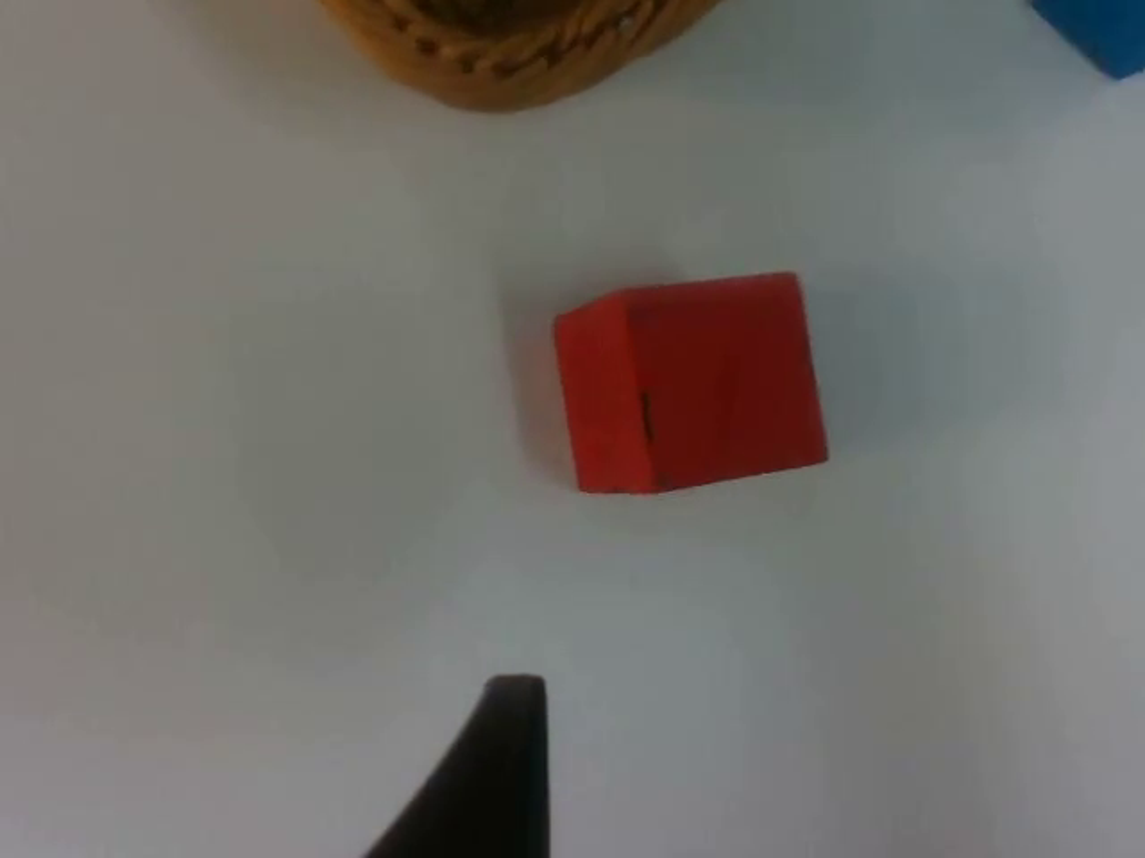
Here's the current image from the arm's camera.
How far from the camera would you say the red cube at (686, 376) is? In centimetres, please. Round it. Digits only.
25
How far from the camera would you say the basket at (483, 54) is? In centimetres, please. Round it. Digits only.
23
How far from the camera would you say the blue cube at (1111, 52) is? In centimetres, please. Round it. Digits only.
36
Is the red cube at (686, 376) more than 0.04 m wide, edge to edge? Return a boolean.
true
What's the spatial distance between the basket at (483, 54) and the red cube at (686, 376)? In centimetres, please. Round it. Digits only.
8
